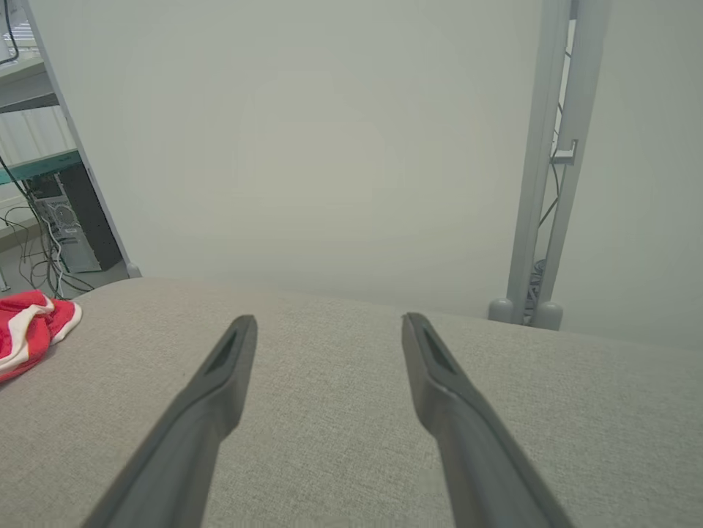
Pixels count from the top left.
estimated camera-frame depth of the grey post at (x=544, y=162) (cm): 56
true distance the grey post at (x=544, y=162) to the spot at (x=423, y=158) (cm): 17
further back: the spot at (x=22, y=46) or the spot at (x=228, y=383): spot at (x=22, y=46)
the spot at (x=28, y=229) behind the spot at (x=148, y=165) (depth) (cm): 141
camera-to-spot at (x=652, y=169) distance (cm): 51
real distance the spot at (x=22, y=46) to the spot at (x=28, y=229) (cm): 185
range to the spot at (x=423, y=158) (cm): 61
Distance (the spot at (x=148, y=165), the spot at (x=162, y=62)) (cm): 23
